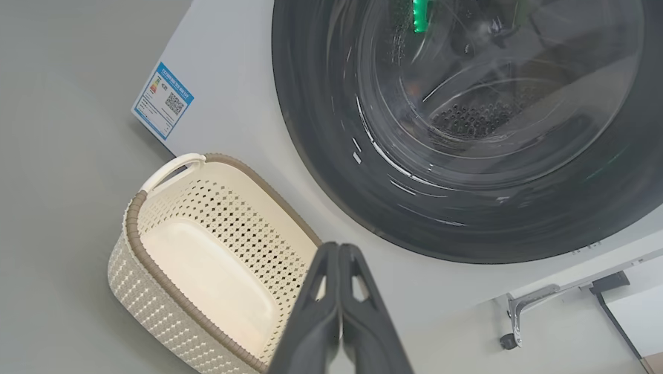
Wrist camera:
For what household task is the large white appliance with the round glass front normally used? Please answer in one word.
Laundry

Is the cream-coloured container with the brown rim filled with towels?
No, the container is empty.

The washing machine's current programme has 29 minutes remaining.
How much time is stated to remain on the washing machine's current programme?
29 minutes

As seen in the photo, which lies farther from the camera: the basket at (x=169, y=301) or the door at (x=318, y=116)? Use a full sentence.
Given the basket at (x=169, y=301) and the door at (x=318, y=116), the farther one from the lens is the door.

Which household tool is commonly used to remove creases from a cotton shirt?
A clothes iron

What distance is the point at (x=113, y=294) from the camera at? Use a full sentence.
The point at (x=113, y=294) sits 17.0 inches from the camera.

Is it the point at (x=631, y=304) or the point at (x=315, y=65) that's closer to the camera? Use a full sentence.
Between the point at (x=315, y=65) and the point at (x=631, y=304), the nearer to the camera turns out to be the point at (x=315, y=65).

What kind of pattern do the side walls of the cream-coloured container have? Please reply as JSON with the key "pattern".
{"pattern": "perforated with small holes"}

